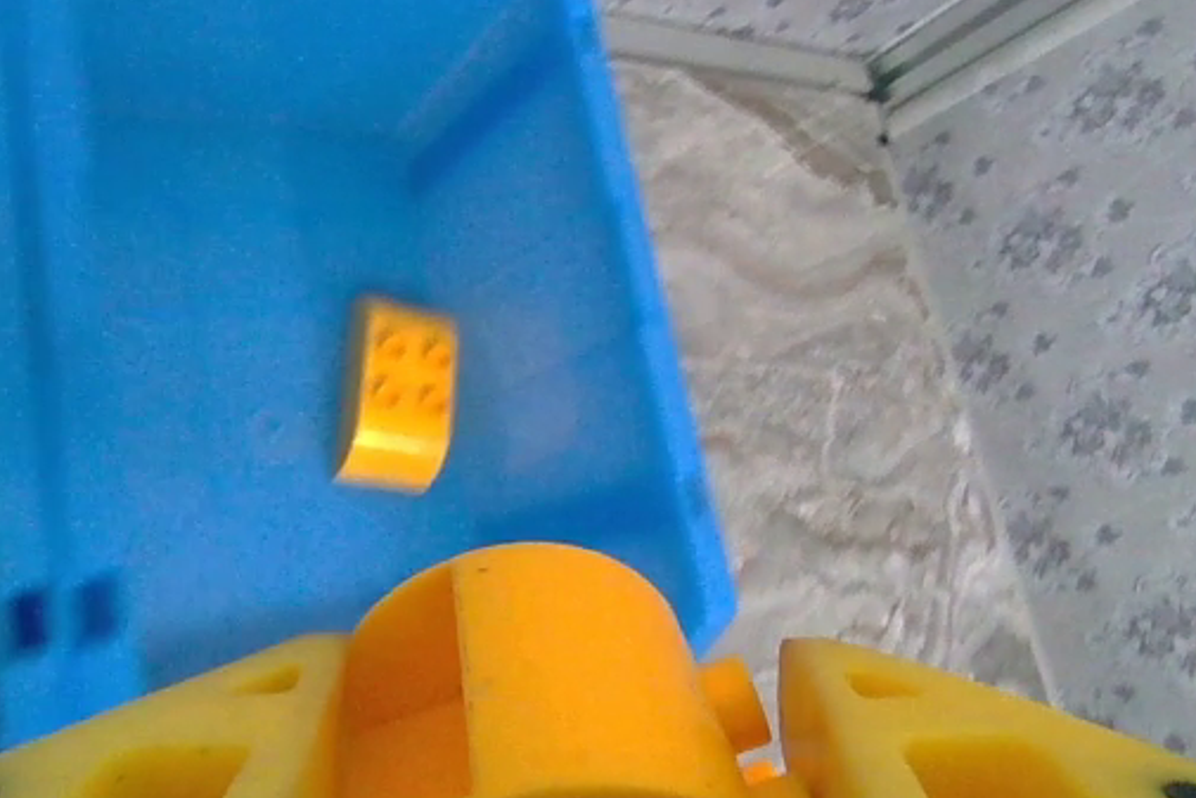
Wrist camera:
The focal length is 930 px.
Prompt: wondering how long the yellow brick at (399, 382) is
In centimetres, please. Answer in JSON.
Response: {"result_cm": 6.1}

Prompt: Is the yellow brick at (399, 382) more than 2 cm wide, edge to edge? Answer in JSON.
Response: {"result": true}

